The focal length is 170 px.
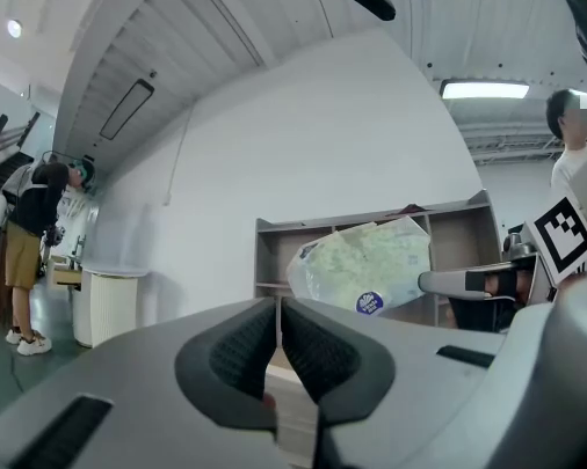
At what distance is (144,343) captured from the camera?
48 mm

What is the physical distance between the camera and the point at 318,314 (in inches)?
3.42

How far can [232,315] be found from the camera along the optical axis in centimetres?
8.2

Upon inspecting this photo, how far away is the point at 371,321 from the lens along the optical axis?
3.04 inches

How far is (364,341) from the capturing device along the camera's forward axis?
0.06m

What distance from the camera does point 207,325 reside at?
0.228ft

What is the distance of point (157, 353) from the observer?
45 mm

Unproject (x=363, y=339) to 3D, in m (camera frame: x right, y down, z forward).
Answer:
(0.028, 0.042, 0.063)

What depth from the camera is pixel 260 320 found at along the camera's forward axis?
0.09 meters

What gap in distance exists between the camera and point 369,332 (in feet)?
0.22
